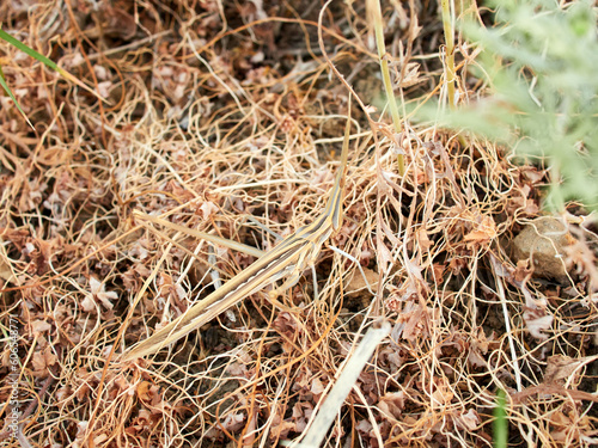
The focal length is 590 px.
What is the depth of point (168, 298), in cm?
13.1
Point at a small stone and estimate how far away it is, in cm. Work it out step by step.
Location: (544, 247)
Edge pixels: (534, 221), (561, 282)
Apparent size = sqrt((561 - 534)**2 + (282 - 221)**2) = 67 px
Physical size ~ 1.4 cm
Distance = focal length * physical size / apparent size = 590 * 1.4 / 67 = 12.3 cm
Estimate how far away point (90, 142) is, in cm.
16.0
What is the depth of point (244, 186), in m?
0.140
